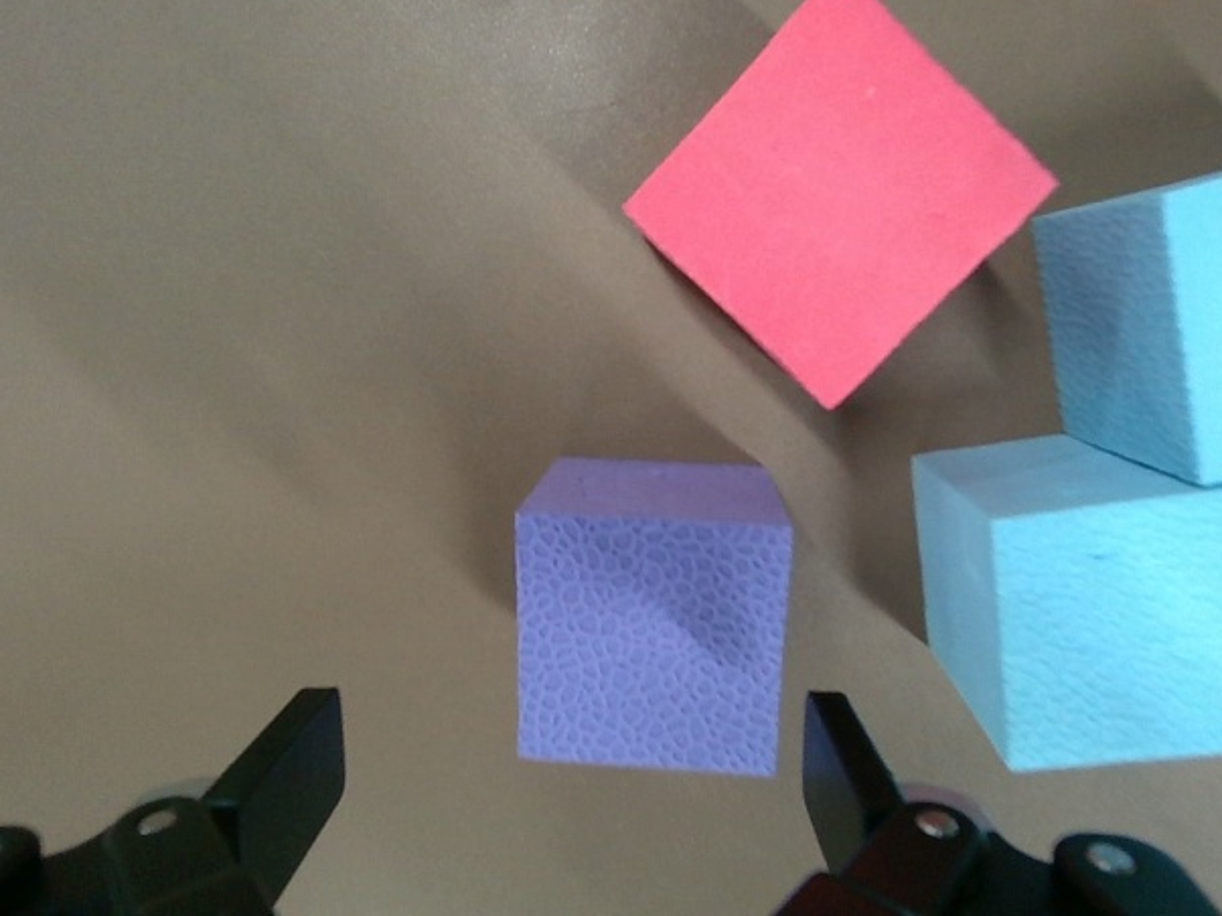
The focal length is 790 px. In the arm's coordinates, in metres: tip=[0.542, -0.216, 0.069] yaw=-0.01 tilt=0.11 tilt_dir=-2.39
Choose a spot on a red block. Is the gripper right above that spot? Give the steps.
Red block: pixel (839, 240)
Spot straight below the gripper: (582, 700)
Offset right in the picture ≈ 0.055 m
Offset up in the picture ≈ 0.101 m
Picture right, in the arm's axes = (cos(yaw), sin(yaw)) = (cos(-0.01), sin(-0.01)) = (1.000, -0.010)
Picture up, in the arm's axes = (-sin(yaw), cos(yaw)) = (0.010, 1.000)
Move = offset right * picture right + offset up * picture up = 0.055 * (1.000, -0.010) + 0.101 * (0.010, 1.000) = (0.056, 0.100) m
New position = tip + move = (0.542, -0.216) + (0.056, 0.100) = (0.598, -0.116) m
Length of the move = sqrt(0.056^2 + 0.100^2) = 0.115 m
Lined up (within 0.02 m)? 0.115 >= 0.02, so no
